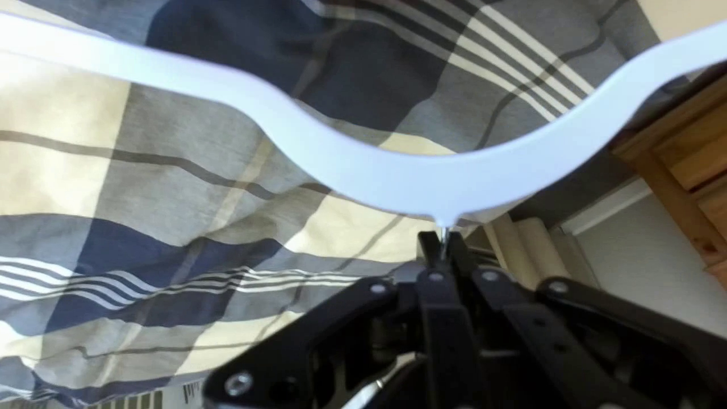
distance to the point at x=366, y=172 minus distance to the point at x=262, y=342: 4.0 centimeters.
the point at x=101, y=192 camera depth: 27.5 centimeters.
the point at x=468, y=58 camera depth: 25.0 centimeters.
the point at x=204, y=368 distance from viewpoint: 58.2 centimeters.
depth of the point at x=711, y=146: 132.0 centimeters.
sensor-to-point at x=434, y=270 distance: 13.1 centimeters.
